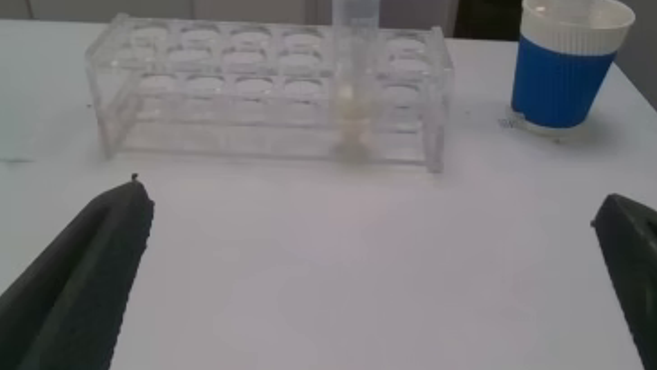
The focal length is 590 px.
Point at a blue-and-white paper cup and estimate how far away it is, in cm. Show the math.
Pixel: (571, 40)
Endpoints: (519, 55), (608, 67)
Size in the image = √((608 - 519)² + (67 - 55)²) = 90 px
Real size ≈ 6.3 cm
Depth = focal length × real size / size in the image = 590 × 6.3 / 90 = 41.3 cm
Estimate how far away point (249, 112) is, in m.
0.396
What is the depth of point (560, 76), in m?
0.423
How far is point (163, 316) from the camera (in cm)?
30.5
